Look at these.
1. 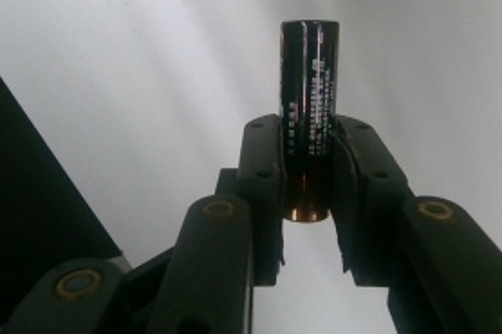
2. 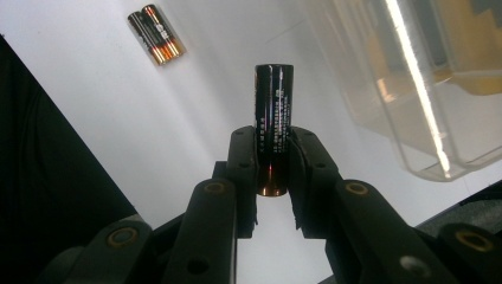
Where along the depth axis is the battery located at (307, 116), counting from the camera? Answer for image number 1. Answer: 9.9 cm
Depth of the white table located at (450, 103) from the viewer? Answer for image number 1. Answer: 21.7 cm
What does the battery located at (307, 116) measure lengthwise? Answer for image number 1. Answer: 5.2 cm
